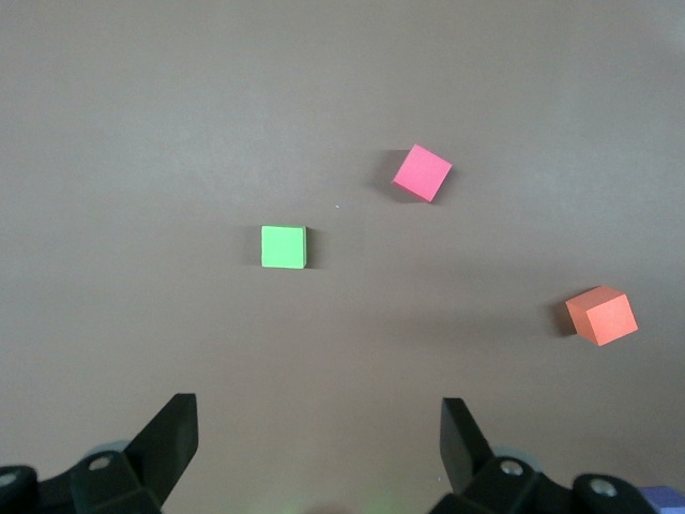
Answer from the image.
Q1. Moving your eyes downward from the top of the picture, which do you hit first: the orange block near <600, 313> or the purple block near <669, 497>?
A1. the orange block

Q2. If I poke the right side of the red block near <422, 174>, as seen in the image, does it move closer to the orange block near <600, 313>?
A2. no

Q3. If the image were rotated 180 degrees in its own plane, which side of the purple block near <669, 497> would the green block near <284, 243> be on, right or left?
A3. right

Q4. If you removed whichever of the orange block near <600, 313> or the green block near <284, 243> is further left in the image, which would remain?
A4. the orange block

Q5. Scanning this image right to left, as in Arabic, would you reach the purple block near <669, 497> after or before the centre?
A5. before

